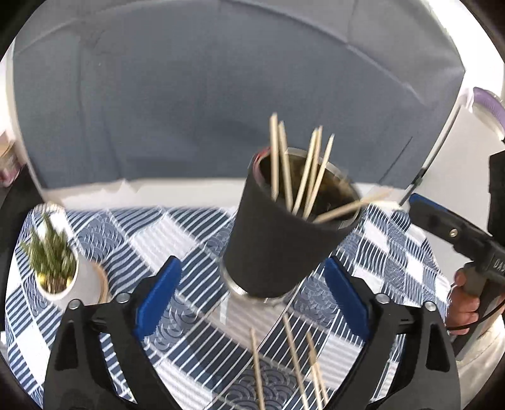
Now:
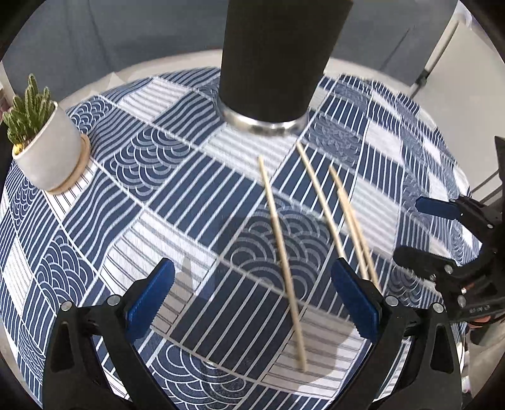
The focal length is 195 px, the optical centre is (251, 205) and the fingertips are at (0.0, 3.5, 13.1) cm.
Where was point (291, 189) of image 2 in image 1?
[273, 353]
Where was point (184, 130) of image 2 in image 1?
[193, 294]
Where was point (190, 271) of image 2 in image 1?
[197, 401]
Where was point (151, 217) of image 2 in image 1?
[169, 365]
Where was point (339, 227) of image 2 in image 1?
[305, 376]
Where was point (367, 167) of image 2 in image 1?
[340, 324]
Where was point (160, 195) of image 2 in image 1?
[175, 351]
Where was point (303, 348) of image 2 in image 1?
out of view
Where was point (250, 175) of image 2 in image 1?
[243, 344]
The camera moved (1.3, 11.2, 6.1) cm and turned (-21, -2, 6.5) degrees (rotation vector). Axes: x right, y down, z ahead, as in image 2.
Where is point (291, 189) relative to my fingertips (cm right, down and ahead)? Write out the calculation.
Same point in image 1: (273, 353)
Lens distortion: too large to triangulate
Estimated depth ≈ 17.2 cm
Right of the camera = (x − centre x) × depth / focal length = (291 − 251) × 17.2 / 195 = 3.5 cm
Down from the camera = (y − centre y) × depth / focal length = (189 − 205) × 17.2 / 195 = -1.4 cm
From the fingertips = (right, down, depth) − fingertips = (3.5, -1.4, 17.2) − (0.0, 3.5, 13.1) = (3.5, -4.9, 4.1) cm
Between the fingers? no
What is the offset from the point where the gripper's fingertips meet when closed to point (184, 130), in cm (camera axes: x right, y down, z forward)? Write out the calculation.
Same point in image 1: (193, 294)
Lens distortion: too large to triangulate
Estimated depth ≈ 18.4 cm
Right of the camera ≈ -7.0 cm
Down from the camera ≈ -7.9 cm
From the fingertips = (right, down, depth) − fingertips = (-7.0, -7.9, 18.4) − (0.0, 3.5, 13.1) = (-7.0, -11.4, 5.3) cm
Between the fingers? no
